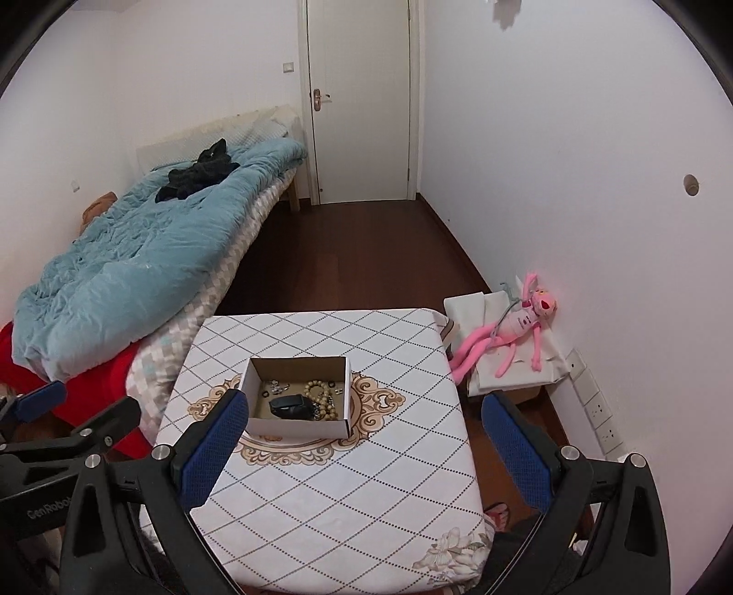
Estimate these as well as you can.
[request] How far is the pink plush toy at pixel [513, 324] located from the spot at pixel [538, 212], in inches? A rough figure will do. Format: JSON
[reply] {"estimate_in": 16}
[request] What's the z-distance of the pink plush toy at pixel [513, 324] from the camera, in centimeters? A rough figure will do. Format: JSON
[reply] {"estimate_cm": 85}
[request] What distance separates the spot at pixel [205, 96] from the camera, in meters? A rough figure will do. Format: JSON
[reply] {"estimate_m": 1.53}
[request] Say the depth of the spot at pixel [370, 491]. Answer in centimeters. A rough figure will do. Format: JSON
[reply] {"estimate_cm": 35}
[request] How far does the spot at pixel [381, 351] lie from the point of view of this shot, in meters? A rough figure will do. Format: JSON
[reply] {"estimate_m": 0.56}
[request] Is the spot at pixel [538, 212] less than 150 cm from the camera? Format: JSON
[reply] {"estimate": true}
